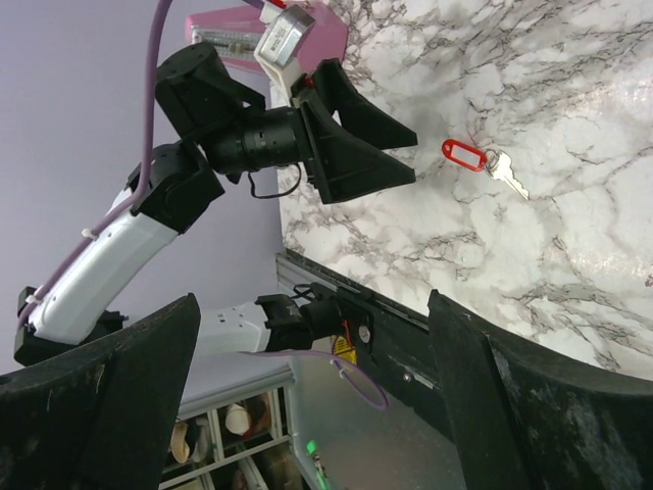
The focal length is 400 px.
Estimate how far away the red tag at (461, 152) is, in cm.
40.9
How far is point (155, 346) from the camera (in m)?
0.110
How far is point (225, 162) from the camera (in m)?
0.402
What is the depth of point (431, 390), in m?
0.507
